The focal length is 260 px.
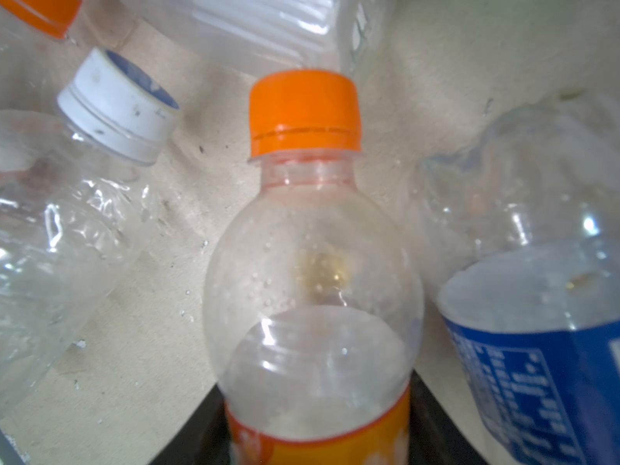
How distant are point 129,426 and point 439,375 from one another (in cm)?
16.6

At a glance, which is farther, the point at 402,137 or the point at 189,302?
the point at 189,302

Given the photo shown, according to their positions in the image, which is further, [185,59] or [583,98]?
[185,59]

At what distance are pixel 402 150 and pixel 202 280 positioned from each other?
0.110m

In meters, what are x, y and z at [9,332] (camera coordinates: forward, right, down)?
(0.098, -0.106, 0.033)

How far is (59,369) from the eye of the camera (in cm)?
15.3

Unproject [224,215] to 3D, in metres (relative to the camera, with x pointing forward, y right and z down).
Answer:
(0.127, -0.040, -0.008)

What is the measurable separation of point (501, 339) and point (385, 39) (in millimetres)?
111

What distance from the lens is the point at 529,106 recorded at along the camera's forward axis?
101 millimetres

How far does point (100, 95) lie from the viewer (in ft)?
0.273

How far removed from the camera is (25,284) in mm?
94

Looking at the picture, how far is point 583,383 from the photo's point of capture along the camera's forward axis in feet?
0.192

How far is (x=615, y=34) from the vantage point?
0.094 meters

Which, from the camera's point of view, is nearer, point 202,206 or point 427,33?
point 427,33

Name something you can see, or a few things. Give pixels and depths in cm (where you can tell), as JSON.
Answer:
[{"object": "blue-labelled bottle", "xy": [555, 341], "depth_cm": 6.2}, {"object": "clear bottle", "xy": [311, 262]}]

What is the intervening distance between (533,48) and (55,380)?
0.915 ft

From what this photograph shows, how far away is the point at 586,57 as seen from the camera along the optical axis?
0.315 ft

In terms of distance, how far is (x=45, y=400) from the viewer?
15.7cm
